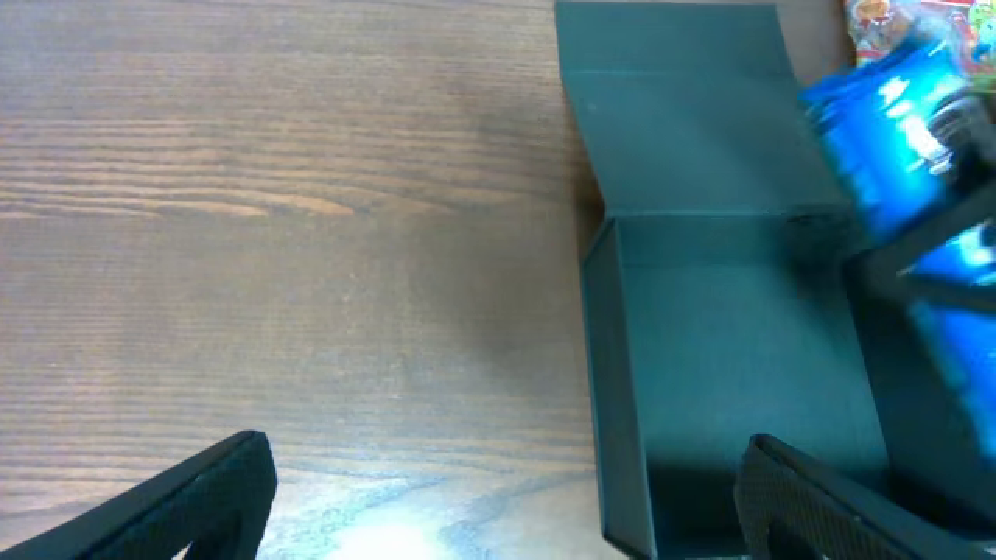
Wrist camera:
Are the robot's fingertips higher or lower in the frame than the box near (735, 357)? The robot's fingertips are lower in the frame.
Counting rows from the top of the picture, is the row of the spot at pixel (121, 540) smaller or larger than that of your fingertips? The row number is larger for the spot at pixel (121, 540).
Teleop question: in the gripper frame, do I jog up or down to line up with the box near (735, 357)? It's down.
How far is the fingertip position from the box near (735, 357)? The gap is 30.1 cm.
